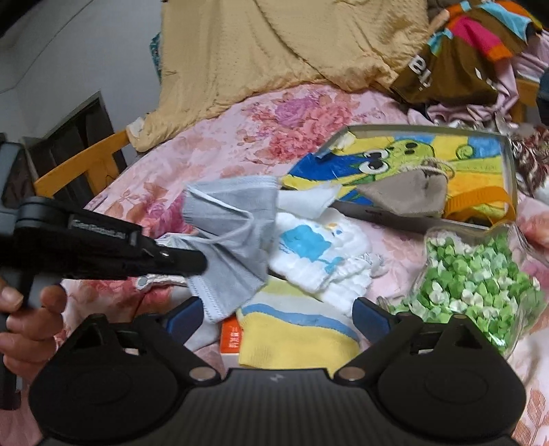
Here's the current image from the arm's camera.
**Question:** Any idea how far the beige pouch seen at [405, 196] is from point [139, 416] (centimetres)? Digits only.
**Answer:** 30.7

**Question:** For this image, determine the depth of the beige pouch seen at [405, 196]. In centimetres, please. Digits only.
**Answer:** 27.1

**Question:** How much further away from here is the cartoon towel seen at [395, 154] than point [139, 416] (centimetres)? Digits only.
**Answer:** 37.9

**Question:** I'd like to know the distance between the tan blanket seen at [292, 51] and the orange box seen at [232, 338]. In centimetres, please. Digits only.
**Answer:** 94.7

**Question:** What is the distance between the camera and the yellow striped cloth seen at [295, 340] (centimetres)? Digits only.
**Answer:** 15.8

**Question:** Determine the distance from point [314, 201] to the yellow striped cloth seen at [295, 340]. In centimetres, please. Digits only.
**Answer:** 12.8

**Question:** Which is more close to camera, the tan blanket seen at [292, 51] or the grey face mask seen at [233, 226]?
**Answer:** grey face mask

